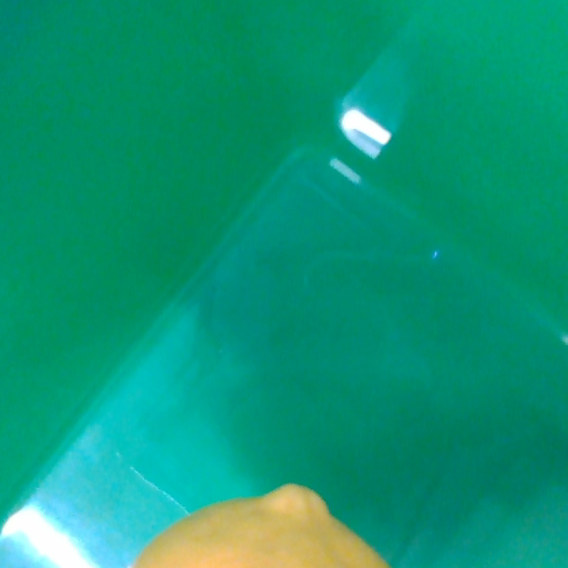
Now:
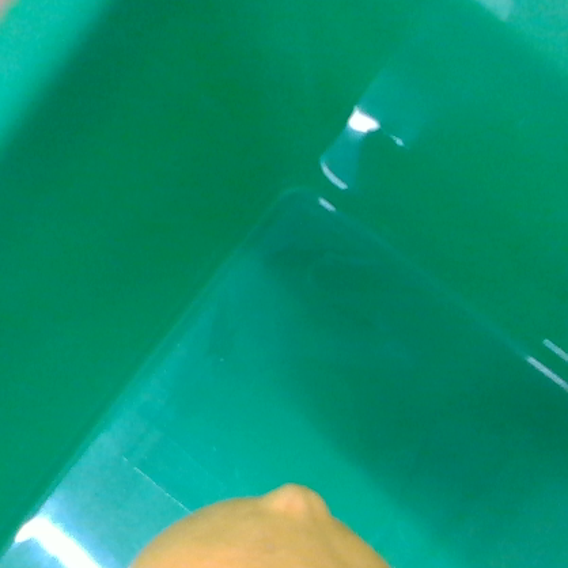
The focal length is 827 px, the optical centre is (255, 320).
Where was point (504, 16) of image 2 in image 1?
out of view
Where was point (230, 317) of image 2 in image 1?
[228, 302]
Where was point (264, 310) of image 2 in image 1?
[268, 294]
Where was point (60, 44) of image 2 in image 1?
out of view
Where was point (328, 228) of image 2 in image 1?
[343, 198]
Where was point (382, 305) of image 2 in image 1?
[407, 288]
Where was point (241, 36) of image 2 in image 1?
out of view
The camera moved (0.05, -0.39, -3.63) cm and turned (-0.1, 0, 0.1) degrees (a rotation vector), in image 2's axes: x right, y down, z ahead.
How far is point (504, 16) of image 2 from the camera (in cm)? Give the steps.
Match in image 1: out of view, so can't triangulate
Depth ≈ 10.5 cm
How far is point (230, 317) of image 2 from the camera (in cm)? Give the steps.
Match in image 1: (228, 302)
Lens distortion: small
Corrected for the turn = (228, 302) rotated by (0.1, 0, -0.1) degrees = (228, 301)
Shift in y = 301 - 317 = -16 px
Pixels from centre = 301 - 320 = -19 px
Depth = (focal length * move down - pixels from centre * move ahead) / shift = (827 * (-0.39) - (-19) * (-3.63)) / (-16) = (-322.53 - 68.97) / (-16) = -391.5 / (-16) = 24.5 cm
